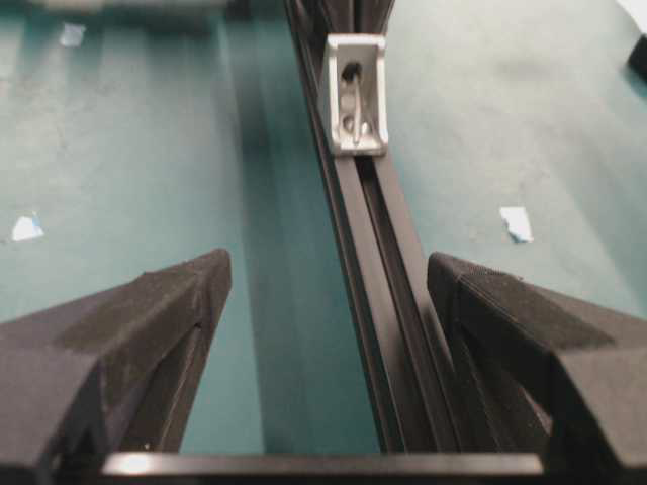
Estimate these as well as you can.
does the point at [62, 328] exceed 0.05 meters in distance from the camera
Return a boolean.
True
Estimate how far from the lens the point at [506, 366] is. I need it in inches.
4.3
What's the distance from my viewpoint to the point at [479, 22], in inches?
14.2
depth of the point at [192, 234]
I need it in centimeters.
22.6
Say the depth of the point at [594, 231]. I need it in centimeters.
25.3
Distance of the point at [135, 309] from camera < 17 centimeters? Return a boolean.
True
